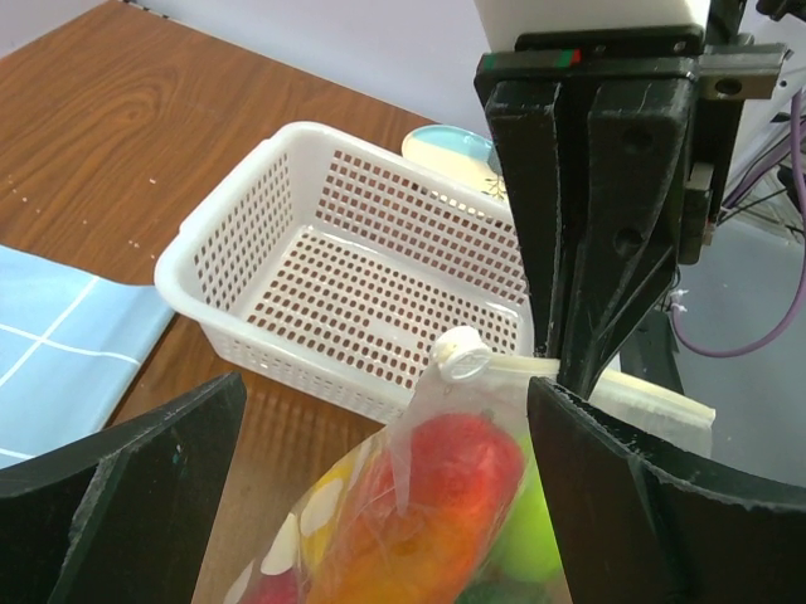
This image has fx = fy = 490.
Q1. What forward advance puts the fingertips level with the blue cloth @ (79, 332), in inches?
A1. Around 6.2 in to go.

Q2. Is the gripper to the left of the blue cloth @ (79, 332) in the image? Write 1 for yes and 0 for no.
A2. 0

